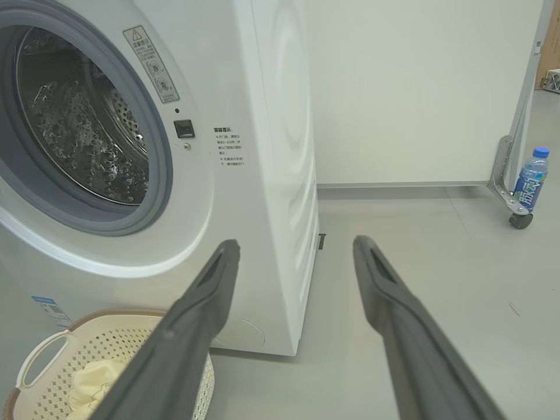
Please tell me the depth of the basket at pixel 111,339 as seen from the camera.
About 56.9 centimetres
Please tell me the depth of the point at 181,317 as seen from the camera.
About 7.4 centimetres
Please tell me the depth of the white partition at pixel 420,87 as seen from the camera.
About 80.7 centimetres
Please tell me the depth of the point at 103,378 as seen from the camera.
About 50.6 centimetres
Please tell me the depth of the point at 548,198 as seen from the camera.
About 89.3 centimetres
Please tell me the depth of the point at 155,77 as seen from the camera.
About 32.4 centimetres
